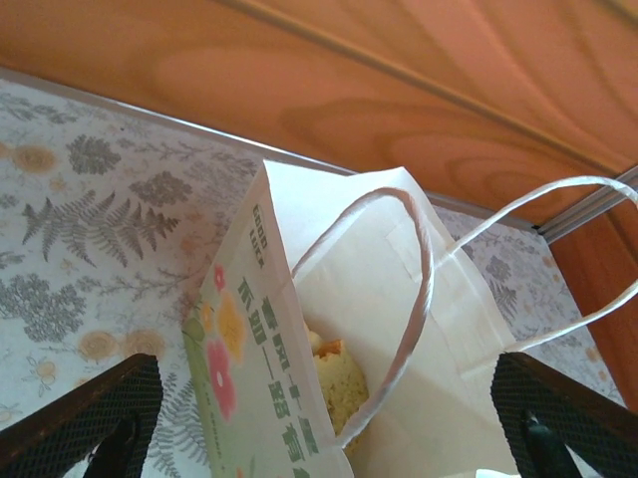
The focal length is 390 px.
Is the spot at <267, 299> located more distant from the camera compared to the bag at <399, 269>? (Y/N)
N
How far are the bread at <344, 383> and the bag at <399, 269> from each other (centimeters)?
approx. 10.8 centimeters
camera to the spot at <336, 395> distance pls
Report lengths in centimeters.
approx. 31.2 centimeters
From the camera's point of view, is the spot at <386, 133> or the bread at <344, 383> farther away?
the spot at <386, 133>
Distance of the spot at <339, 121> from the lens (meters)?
approx. 0.635 meters
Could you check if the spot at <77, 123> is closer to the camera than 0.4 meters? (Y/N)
N
